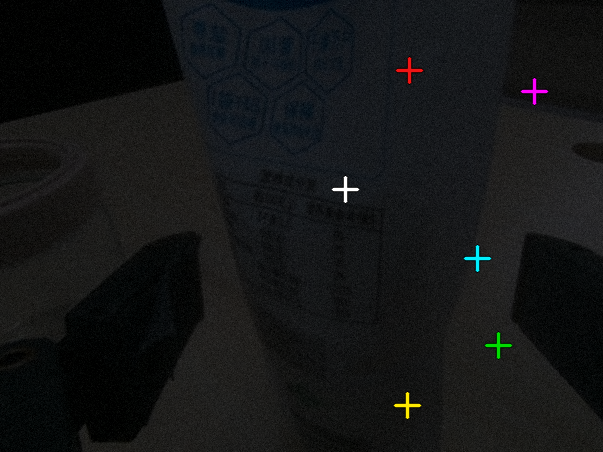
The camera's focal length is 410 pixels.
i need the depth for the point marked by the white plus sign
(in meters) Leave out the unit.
0.073

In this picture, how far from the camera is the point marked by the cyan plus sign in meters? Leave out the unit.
0.236

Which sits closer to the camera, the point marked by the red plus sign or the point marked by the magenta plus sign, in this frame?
point marked by the red plus sign

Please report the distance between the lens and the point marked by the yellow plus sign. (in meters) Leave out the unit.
0.099

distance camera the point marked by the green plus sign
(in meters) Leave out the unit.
0.184

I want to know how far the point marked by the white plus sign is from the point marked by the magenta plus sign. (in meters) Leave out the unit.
1.582

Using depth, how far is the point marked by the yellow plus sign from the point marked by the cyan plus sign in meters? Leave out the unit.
0.159

